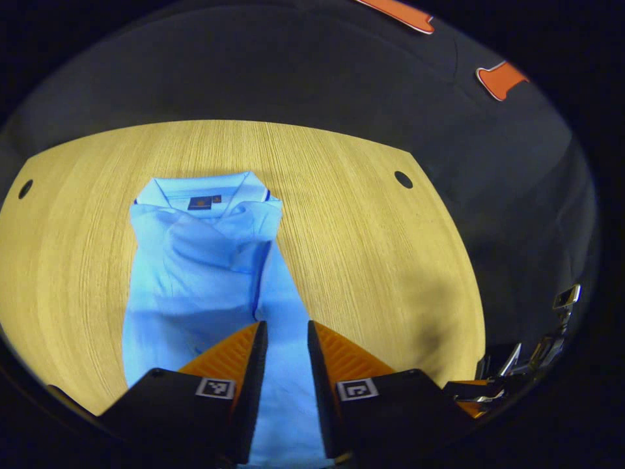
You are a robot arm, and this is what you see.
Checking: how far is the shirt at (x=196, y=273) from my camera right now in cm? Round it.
20 cm
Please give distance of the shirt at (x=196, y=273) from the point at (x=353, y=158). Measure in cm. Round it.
39 cm
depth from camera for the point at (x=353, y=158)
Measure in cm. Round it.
42 cm
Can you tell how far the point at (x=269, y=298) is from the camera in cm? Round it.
21 cm
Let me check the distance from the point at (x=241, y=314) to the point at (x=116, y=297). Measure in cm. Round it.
16 cm
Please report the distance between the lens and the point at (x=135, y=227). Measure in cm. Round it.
19 cm
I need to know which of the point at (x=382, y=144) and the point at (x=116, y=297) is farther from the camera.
The point at (x=382, y=144)
